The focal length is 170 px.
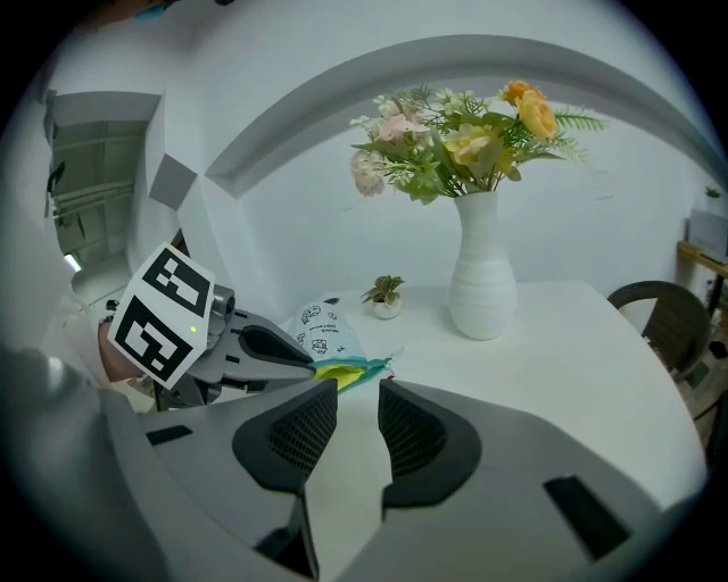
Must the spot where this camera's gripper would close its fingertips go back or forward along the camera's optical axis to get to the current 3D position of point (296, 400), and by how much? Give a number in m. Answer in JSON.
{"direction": "back", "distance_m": 0.035}

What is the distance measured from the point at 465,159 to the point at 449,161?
2.9 cm

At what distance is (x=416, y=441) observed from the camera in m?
0.07

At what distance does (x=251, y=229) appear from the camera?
2.463ft

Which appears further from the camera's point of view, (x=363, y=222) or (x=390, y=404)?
(x=363, y=222)

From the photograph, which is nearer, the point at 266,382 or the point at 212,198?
the point at 266,382

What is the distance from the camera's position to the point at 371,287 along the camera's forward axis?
0.69 m

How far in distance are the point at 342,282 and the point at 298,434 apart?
2.214ft

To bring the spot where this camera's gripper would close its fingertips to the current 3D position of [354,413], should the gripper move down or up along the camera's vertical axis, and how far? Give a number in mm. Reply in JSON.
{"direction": "down", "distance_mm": 85}

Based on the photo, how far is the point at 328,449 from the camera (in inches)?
5.63

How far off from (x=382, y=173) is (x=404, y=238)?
0.44 meters

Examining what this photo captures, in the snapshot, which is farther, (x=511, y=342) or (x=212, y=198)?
(x=212, y=198)

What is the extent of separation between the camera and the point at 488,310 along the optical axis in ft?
0.64

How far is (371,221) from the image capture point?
58.8 centimetres

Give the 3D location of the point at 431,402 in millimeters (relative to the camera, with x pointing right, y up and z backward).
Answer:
(34, -51, -71)

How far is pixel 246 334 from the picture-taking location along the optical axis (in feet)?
0.54

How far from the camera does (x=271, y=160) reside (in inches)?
22.65

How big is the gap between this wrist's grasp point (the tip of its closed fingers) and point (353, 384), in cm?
13.4

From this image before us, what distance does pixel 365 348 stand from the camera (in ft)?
0.96

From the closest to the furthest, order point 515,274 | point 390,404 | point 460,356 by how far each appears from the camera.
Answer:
point 390,404 < point 460,356 < point 515,274

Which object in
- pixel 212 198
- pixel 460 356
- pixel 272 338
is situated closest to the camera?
pixel 272 338

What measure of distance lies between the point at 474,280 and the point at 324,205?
1.970 ft

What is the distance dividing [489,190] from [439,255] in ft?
1.39

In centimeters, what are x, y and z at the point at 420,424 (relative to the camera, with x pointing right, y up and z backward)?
(2.8, -6.0, -6.7)

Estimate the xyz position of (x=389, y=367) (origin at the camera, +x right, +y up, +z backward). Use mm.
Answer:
(41, -103, -235)

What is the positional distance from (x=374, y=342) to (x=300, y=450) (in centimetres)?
24.4

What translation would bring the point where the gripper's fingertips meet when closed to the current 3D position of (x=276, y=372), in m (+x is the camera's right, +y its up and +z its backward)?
(-0.076, -0.022, -0.046)
